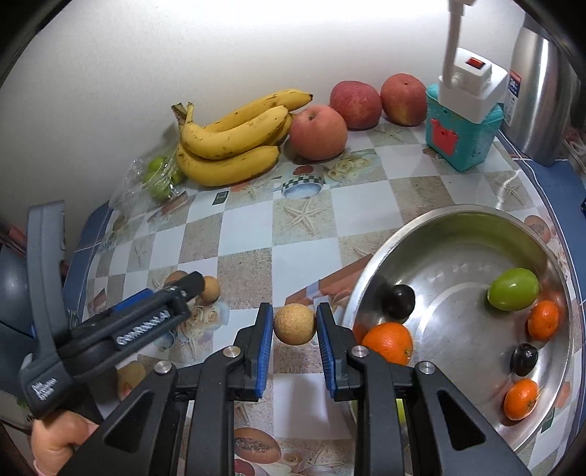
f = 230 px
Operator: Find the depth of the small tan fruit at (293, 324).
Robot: The z-distance from the camera to the small tan fruit at (293, 324) is 11.9 cm.
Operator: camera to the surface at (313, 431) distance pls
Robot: In camera coordinates, the surface at (313, 431) has a depth of 14.1 cm.
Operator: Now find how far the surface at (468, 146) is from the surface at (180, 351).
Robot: In the real scene, the surface at (180, 351) and the surface at (468, 146) are separated by 38.7 cm, point to point.
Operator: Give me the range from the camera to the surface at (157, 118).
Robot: The surface at (157, 118) appears at a camera distance of 32.5 cm.
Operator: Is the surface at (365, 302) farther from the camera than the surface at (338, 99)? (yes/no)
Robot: No
